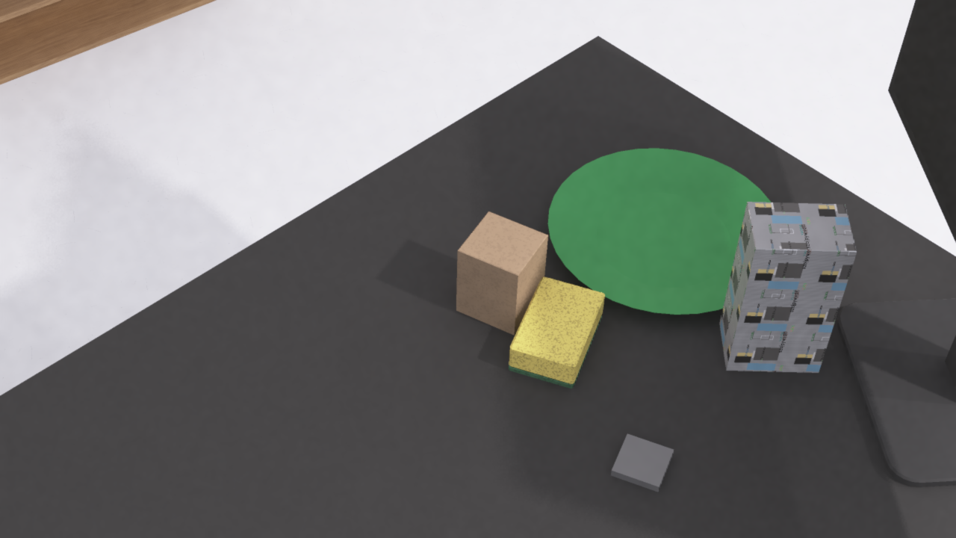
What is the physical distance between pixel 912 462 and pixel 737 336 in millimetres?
194

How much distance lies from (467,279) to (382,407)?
152 mm

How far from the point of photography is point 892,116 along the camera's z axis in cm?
295.3

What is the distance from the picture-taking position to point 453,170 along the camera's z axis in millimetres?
1552

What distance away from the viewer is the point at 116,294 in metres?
2.548

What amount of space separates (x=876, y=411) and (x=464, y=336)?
0.400 meters

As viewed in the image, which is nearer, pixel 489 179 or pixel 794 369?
pixel 794 369

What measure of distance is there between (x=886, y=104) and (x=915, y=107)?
1662 mm

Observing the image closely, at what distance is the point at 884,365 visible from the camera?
4.466 feet

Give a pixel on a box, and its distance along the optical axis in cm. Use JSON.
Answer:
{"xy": [500, 271], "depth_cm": 133.4}

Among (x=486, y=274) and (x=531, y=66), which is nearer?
(x=486, y=274)

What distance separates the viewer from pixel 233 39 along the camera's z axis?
3.076m

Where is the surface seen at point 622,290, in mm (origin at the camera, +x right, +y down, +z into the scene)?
(146, 22, 1416)

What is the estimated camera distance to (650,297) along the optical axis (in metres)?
1.411

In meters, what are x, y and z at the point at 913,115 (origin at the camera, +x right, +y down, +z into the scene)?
(0.433, -0.153, 1.392)

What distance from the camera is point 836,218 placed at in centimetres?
127.0

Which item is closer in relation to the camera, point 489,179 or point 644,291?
point 644,291

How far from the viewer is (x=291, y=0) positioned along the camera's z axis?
10.434 ft
